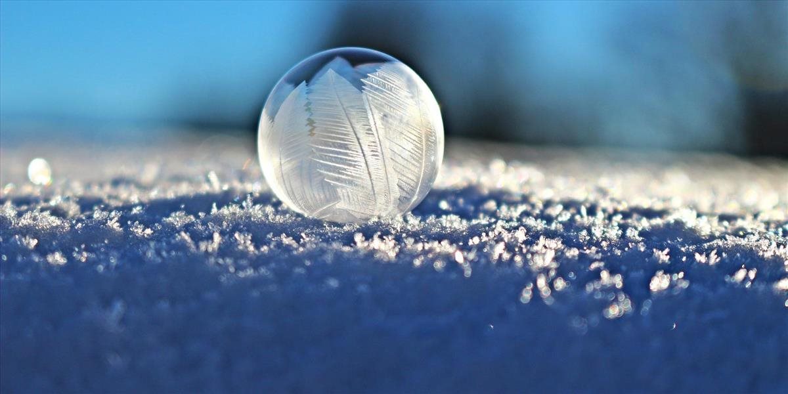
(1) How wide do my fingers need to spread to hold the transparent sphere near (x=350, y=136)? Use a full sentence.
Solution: Width-wise, the transparent sphere near (x=350, y=136) comes in at 4.5 cm.
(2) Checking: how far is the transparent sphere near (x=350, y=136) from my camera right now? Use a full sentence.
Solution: From where the picture was taken, the transparent sphere near (x=350, y=136) is about 24.9 cm away.
